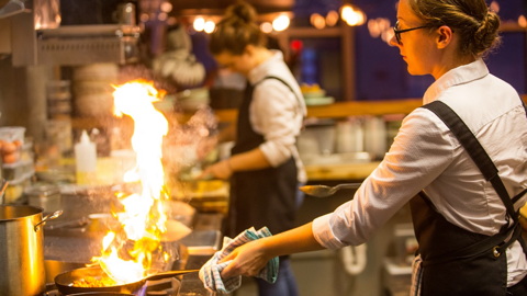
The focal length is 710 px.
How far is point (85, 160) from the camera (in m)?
4.133
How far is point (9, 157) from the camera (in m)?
3.527
